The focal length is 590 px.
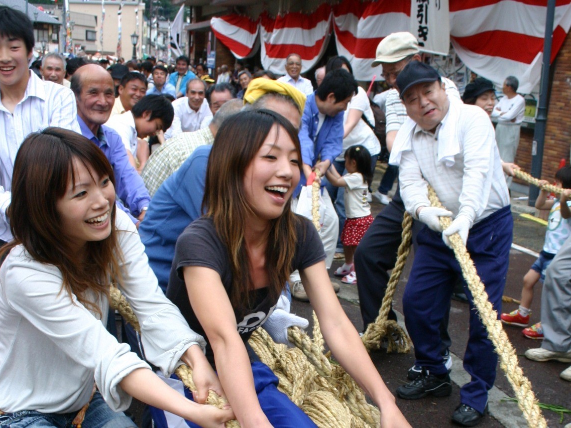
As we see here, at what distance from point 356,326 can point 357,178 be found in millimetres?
1663

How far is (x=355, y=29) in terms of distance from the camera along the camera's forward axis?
39.8 ft

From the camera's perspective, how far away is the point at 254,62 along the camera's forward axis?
20.7 metres

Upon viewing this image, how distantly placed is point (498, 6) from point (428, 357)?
24.0ft

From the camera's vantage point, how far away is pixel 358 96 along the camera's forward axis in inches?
251

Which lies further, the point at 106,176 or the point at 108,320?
the point at 108,320

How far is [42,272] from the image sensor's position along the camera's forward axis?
1901 millimetres

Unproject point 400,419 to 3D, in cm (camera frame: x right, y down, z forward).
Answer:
(37, 67, 192)

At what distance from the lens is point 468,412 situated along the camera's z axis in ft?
10.5

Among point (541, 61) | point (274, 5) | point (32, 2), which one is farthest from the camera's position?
point (32, 2)

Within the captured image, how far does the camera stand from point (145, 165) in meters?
3.96

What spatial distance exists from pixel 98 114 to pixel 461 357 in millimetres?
2917

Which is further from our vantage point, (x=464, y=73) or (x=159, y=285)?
(x=464, y=73)

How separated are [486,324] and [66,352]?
1547 millimetres

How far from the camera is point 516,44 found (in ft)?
29.6

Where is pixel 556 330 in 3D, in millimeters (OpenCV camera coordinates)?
(1821, 787, 3973)

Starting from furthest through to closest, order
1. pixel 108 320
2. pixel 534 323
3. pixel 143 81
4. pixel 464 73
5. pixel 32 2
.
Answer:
pixel 32 2, pixel 464 73, pixel 143 81, pixel 534 323, pixel 108 320

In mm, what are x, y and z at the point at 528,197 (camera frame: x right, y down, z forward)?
(3756, -248, 9119)

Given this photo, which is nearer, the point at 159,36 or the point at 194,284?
the point at 194,284

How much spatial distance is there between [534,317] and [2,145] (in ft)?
13.5

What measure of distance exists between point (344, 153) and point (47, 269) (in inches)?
176

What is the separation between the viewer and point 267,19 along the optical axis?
56.4 ft

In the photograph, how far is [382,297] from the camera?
394cm
